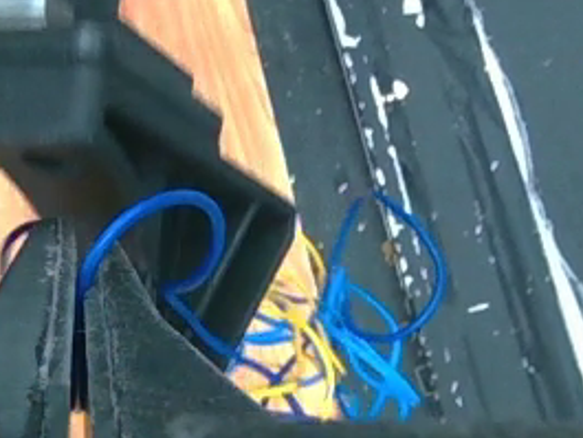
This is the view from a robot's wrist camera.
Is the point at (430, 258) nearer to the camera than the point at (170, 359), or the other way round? the point at (170, 359)
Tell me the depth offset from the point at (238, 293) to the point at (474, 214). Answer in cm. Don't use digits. twenty-five centimetres
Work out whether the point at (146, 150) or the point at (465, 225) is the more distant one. the point at (465, 225)
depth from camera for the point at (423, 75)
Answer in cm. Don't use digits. forty-seven centimetres
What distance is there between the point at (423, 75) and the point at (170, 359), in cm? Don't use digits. thirty-nine centimetres
